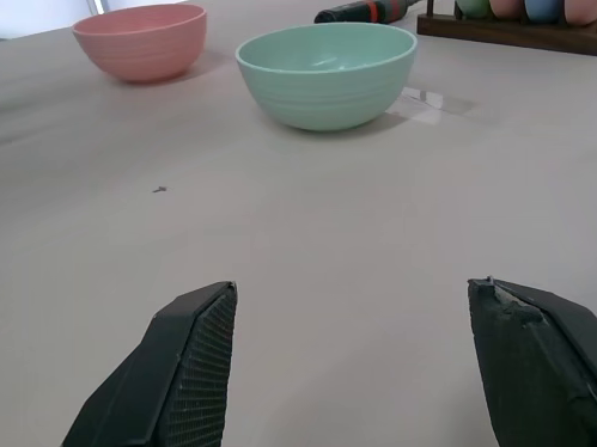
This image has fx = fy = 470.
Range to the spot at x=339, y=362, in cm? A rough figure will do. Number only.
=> 18
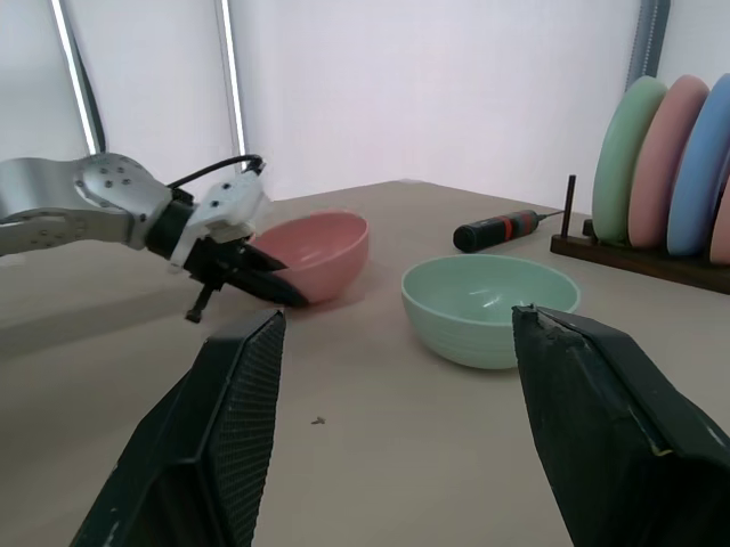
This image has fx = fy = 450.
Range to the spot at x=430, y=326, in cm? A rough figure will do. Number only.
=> 31
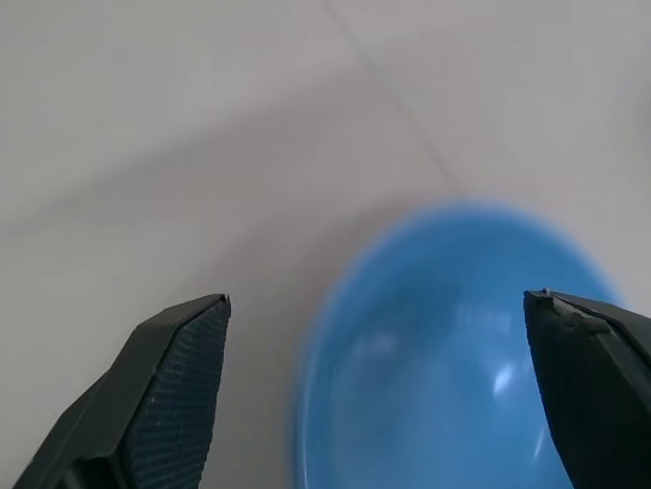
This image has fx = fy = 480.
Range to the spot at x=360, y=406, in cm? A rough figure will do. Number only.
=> 17
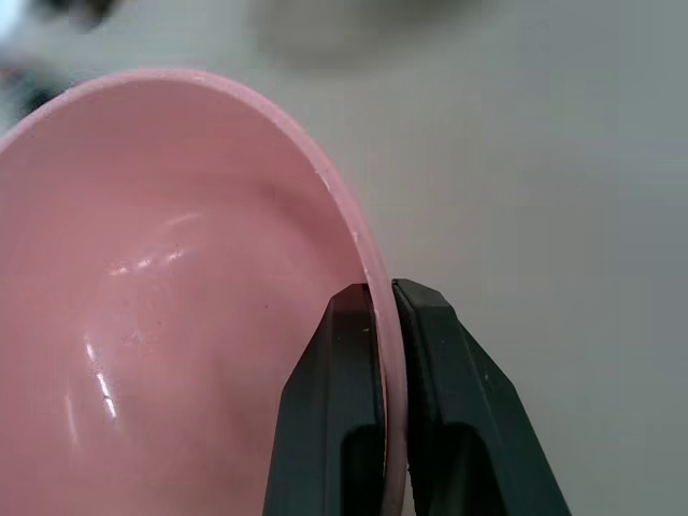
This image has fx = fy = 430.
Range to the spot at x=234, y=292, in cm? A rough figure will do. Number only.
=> 13
